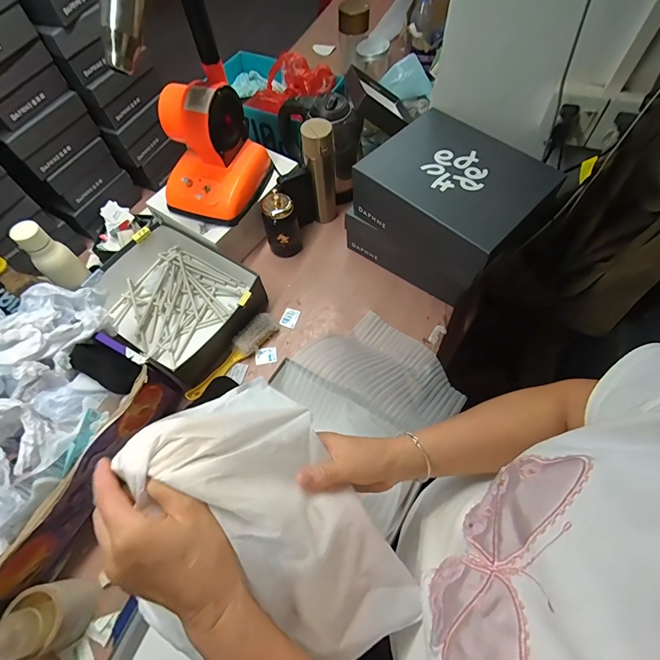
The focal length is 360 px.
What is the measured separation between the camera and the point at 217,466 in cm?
30.2

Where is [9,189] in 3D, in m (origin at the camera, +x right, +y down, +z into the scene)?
(-0.641, -0.280, 0.726)

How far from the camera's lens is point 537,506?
0.252 meters

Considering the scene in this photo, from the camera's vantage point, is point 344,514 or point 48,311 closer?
point 344,514

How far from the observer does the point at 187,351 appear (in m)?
0.773

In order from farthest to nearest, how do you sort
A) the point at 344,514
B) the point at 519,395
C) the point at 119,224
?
the point at 119,224 > the point at 519,395 > the point at 344,514

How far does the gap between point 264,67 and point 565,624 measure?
1.265 meters

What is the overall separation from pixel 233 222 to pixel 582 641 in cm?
78.9

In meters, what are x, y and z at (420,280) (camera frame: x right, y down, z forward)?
(0.200, -0.110, 0.803)

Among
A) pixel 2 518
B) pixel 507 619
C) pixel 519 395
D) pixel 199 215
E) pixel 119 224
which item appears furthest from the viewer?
pixel 119 224

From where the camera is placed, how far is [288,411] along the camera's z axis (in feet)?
1.328

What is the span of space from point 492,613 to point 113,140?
1.073 metres

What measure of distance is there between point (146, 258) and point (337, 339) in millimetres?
511

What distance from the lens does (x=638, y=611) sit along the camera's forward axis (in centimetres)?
18.2

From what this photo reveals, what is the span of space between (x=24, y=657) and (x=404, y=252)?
86.6 cm

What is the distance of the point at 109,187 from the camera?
88.6 centimetres

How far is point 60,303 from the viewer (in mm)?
640

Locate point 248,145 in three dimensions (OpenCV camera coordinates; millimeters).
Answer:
(-178, -406, 799)

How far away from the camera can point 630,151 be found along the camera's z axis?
2.010 feet

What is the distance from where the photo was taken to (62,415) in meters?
0.592

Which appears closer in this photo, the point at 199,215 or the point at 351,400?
the point at 351,400

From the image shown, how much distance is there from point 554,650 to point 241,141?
0.871m

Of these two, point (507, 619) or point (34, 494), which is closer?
point (507, 619)
